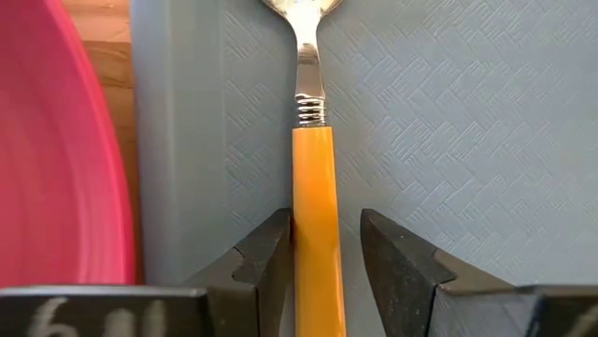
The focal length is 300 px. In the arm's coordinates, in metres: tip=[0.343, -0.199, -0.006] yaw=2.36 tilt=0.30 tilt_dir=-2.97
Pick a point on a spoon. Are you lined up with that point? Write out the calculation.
Spoon: pixel (319, 277)
Spot straight below the gripper: (328, 224)
Error right in the image ≈ -0.006 m
Error up in the image ≈ -0.014 m
Image right, in the arm's axes = (cos(yaw), sin(yaw)) = (cos(2.36), sin(2.36)) = (-0.710, 0.704)
Image up, in the arm's axes = (-sin(yaw), cos(yaw)) = (-0.704, -0.710)
Move = error right × image right + error up × image up = -0.006 × (-0.710, 0.704) + (-0.014) × (-0.704, -0.710) = (0.014, 0.006) m
Goal = tip + move = (0.343, -0.199) + (0.014, 0.006) = (0.357, -0.193) m
Length of the move = √(0.014² + 0.006²) = 0.015 m
Lined up (within 0.02 m)? 0.015 < 0.02, so yes
